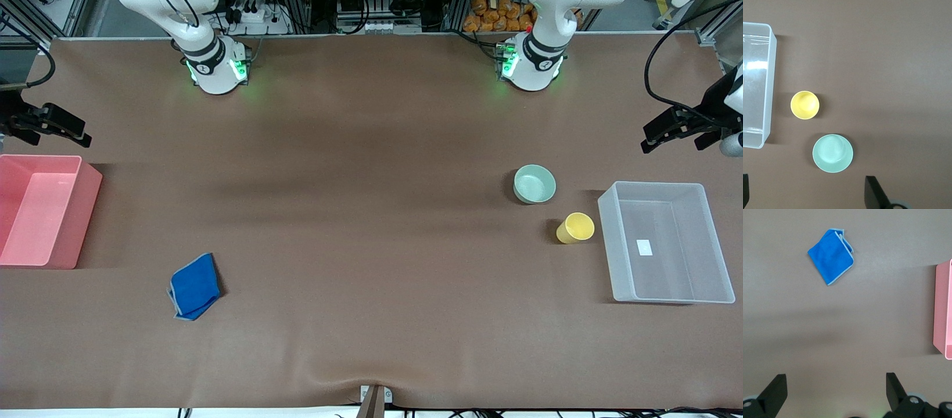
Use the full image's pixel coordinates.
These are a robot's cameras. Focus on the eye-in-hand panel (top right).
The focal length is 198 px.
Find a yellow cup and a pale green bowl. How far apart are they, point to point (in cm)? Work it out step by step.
Yellow cup: pixel (805, 104), depth ≈ 60.8 cm
Pale green bowl: pixel (832, 153), depth ≈ 63.0 cm
Offset across the image ≈ 17.5 cm
Depth offset = 63.0 - 60.8 = 2.2 cm
Straight-line distance = sqrt(offset across the image^2 + depth offset^2) = sqrt(17.5^2 + 2.2^2) = 17.6 cm
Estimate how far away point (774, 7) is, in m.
0.576
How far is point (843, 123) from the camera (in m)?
0.619
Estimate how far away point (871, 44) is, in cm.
58.6
